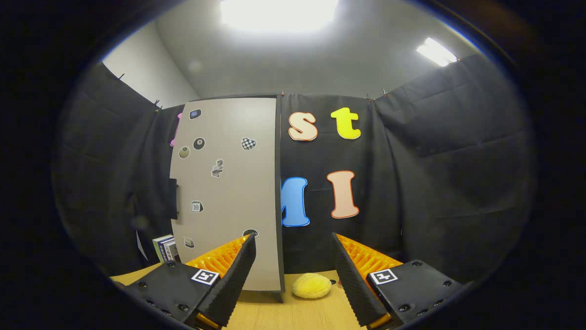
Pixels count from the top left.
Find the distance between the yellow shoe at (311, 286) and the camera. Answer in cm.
Somewhere near 45.6 centimeters.
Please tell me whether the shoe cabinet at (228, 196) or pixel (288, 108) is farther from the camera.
That's pixel (288, 108).
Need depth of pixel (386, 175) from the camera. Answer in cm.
83.8 centimeters.
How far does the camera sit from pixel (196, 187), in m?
I'd say 0.450 meters.
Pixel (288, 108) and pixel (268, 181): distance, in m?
~0.744 meters
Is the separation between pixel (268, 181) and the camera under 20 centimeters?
no
